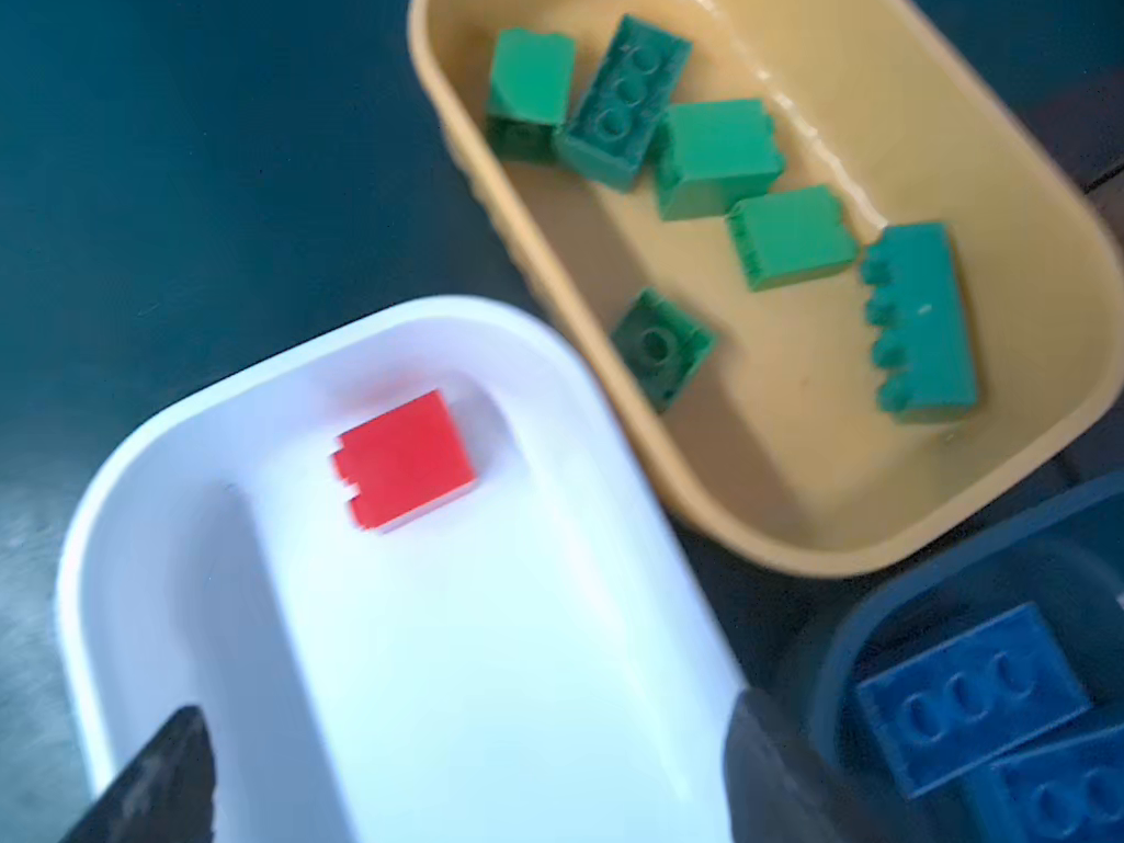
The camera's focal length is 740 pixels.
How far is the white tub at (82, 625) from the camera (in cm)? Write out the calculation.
True size ≈ 17.6 cm
Edges: (72, 710), (730, 651)
Size in the image = √((730 - 72)² + (710 - 651)²) = 661 px
Distance from the camera = focal length · true size / size in the image = 740 · 17.6 / 661 = 19.7 cm
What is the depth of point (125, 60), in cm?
33.8
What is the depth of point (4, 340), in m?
0.30
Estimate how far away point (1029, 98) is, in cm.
32.5
